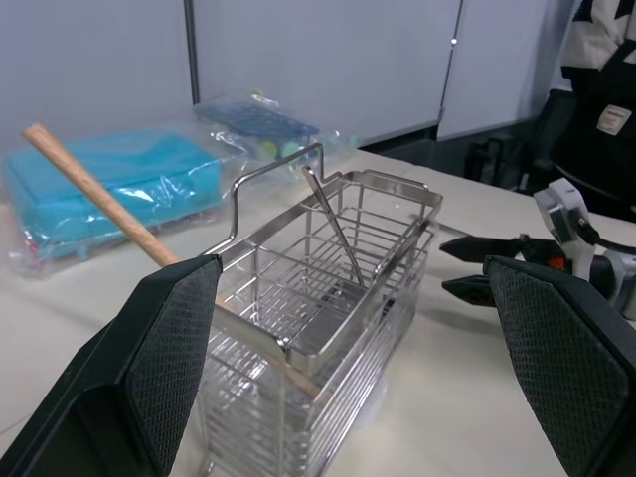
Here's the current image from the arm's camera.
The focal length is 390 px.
What's the distance to the slim metal utensil at [334, 224] from the camera position? A rough figure will do. Tell me briefly.
Roughly 11 inches.
Can you tell how far the spot at [527, 291] is from the camera? A rough figure will do. Tell me briefly.
It's 3 inches away.
Depth-wise, the spot at [125, 216] or the spot at [593, 412]: which comes first? Tell me briefly.
The spot at [593, 412], I think.
Compute the depth of the spot at [267, 353] in camera coordinates. A rough figure will do. Tell me briefly.
Estimated at 6 inches.
From this vantage point, how far off is the light wooden chopstick at [109, 206]? A rough figure will do. Tell me briefly.
The depth is 7 inches.
